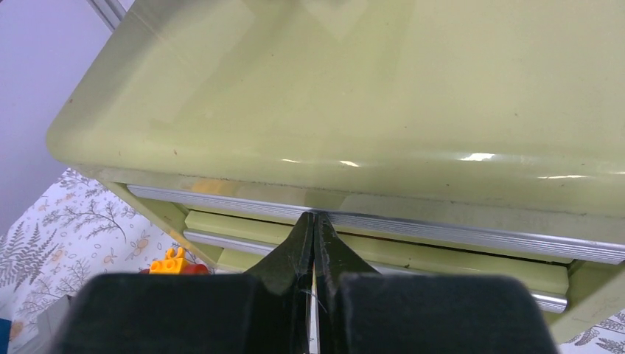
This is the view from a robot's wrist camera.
What's the z-distance of the point at (550, 206) from the camera? Answer: About 9 centimeters from the camera.
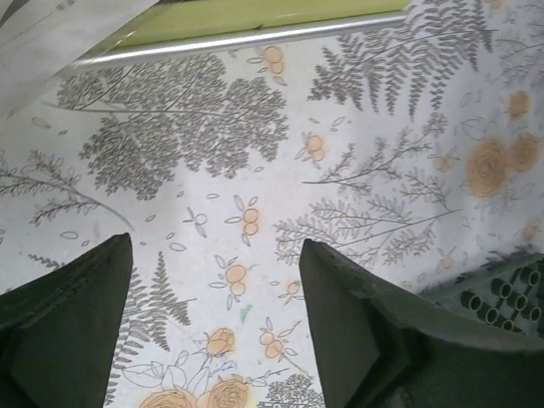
What's the z-distance of the point at (514, 216) from the camera? Answer: About 37 centimeters from the camera.
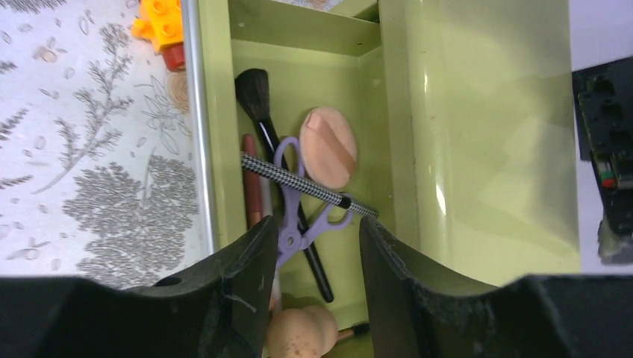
What's the z-distance of the point at (216, 268) from the camera? Answer: About 9 centimeters from the camera.
